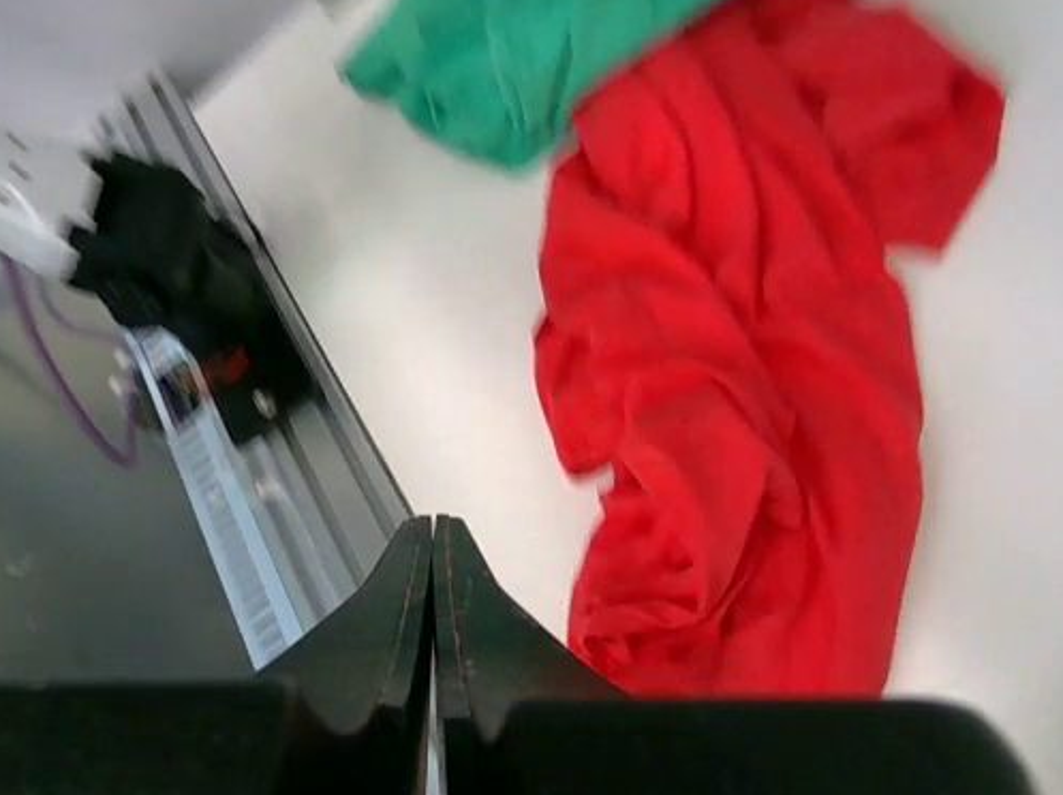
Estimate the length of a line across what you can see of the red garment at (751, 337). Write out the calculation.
Actual size ≈ 18.3 cm
Edge pixels: (547, 295), (915, 372)
Size in the image = √((915 − 547)² + (372 − 295)²) = 376 px
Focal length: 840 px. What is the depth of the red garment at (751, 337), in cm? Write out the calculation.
Distance = focal length × actual size / size in the image = 840 × 18.3 / 376 = 40.9 cm
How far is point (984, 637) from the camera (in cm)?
34.7
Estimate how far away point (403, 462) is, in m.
0.502
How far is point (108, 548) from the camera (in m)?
0.583
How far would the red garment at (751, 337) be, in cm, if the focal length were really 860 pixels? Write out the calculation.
Distance = focal length × actual size / size in the image = 860 × 18.3 / 376 = 41.9 cm
